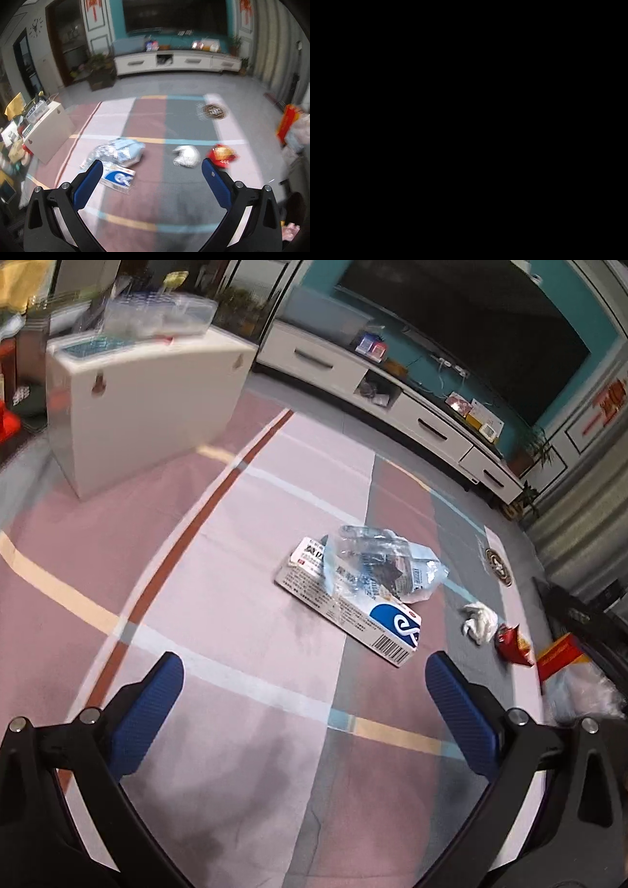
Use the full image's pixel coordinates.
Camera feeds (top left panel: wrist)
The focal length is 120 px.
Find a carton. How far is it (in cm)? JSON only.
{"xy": [116, 177], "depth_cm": 22.0}
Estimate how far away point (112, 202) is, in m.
0.200
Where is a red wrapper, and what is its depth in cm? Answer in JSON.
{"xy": [222, 154], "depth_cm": 22.6}
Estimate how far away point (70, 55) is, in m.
2.174
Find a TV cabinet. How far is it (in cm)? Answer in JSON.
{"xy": [174, 60], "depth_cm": 151.8}
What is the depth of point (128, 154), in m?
0.238
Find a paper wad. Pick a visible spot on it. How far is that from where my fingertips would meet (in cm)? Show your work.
Where the fingertips would meet: at (154, 158), depth ≈ 12.9 cm
Paper wad: at (187, 156), depth ≈ 23.8 cm
Forward = object depth − fingertip depth = 23.8 − 12.9 = 10.9 cm
Right of the fingertips ≈ 6.9 cm
Down from the fingertips ≈ 2.7 cm
Straight-line distance = √(forward² + right² + down²) = √(10.9² + 6.9² + 2.7²) = 13.2 cm
